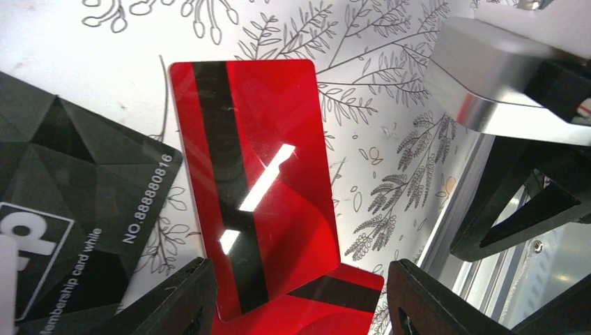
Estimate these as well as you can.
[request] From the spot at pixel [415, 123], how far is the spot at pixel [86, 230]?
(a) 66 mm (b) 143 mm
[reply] b
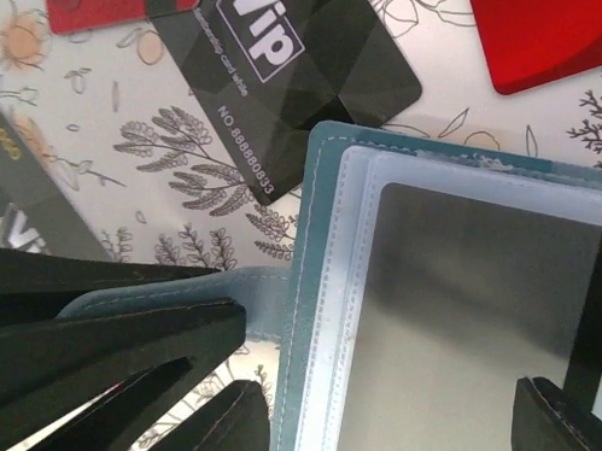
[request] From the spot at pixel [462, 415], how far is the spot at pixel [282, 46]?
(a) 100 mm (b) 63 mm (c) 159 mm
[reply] a
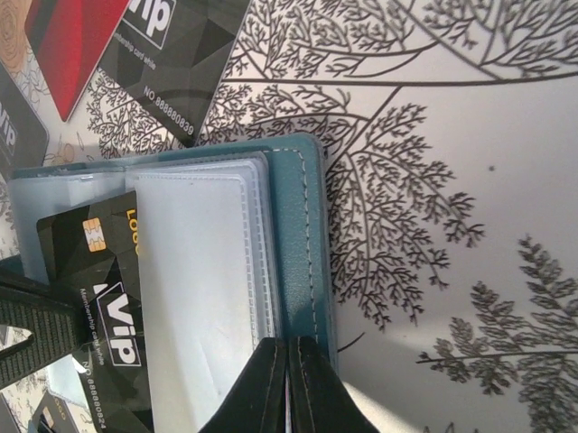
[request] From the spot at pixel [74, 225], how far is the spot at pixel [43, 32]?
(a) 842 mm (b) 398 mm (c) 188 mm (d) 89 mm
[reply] d
